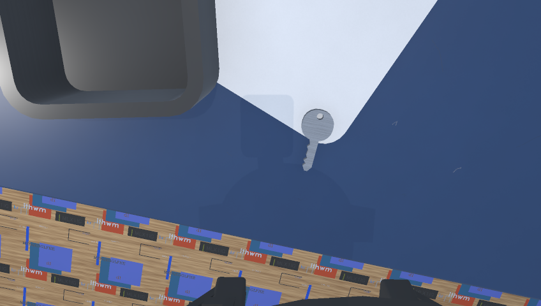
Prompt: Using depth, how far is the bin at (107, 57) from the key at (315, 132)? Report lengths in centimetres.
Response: Approximately 13 cm.

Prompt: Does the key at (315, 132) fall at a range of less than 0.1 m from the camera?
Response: no

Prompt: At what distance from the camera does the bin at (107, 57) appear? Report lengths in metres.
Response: It's 0.24 m away.

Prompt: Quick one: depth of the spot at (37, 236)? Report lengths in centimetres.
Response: Approximately 107 cm.

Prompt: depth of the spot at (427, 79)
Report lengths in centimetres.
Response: Approximately 24 cm.

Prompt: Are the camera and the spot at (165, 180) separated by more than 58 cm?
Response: no

